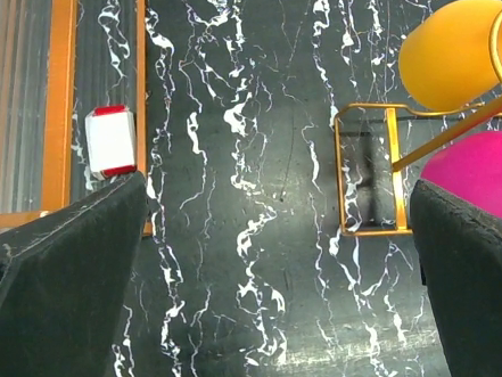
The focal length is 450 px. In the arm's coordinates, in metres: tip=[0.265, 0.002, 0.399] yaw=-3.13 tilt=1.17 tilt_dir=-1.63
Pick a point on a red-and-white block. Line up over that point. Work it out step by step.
Red-and-white block: pixel (110, 125)
Where the gripper would land: (232, 240)
Error right in the image ≈ -0.145 m
Error up in the image ≈ 0.127 m
Image right, in the arm's axes = (cos(yaw), sin(yaw)) = (cos(-3.13), sin(-3.13)) = (-1.000, -0.012)
Image up, in the arm's axes = (-sin(yaw), cos(yaw)) = (0.012, -1.000)
Move = error right × image right + error up × image up = -0.145 × (-1.000, -0.012) + 0.127 × (0.012, -1.000) = (0.147, -0.125) m
Target = tip + move = (0.265, 0.002) + (0.147, -0.125) = (0.412, -0.123) m
Length of the move = √(0.147² + (-0.125)²) = 0.193 m
Lined up before moving (within 0.02 m)? 0.193 ≥ 0.02, so no
